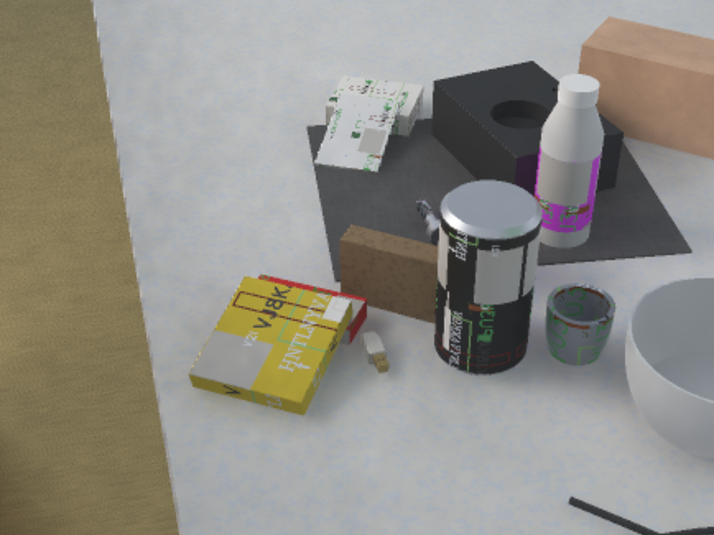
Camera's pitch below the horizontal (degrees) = 36
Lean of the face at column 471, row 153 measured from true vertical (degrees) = 0
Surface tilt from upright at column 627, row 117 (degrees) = 0
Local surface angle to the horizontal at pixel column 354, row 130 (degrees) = 16
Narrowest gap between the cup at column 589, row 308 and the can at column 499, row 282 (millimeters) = 11
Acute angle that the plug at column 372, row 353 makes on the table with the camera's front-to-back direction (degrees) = 16
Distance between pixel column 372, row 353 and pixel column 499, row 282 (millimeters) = 110
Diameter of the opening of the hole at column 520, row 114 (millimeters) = 52
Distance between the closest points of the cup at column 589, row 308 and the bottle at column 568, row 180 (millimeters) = 98
